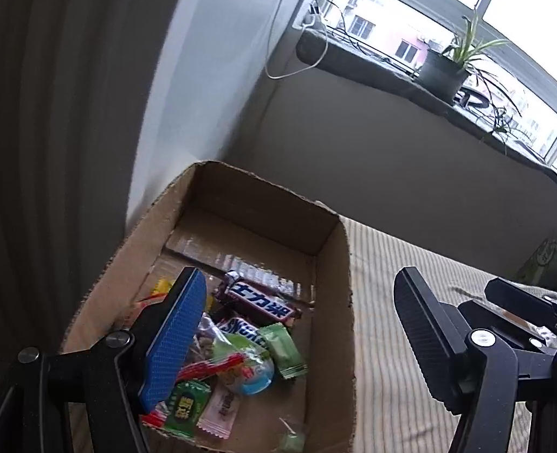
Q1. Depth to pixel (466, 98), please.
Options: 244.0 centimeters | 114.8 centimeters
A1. 114.8 centimeters

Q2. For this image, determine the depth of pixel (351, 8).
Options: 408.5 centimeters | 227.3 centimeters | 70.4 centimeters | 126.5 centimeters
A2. 126.5 centimeters

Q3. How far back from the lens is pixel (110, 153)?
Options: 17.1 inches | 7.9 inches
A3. 7.9 inches

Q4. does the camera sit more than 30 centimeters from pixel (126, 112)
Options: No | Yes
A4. No

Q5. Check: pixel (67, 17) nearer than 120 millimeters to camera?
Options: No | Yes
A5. No

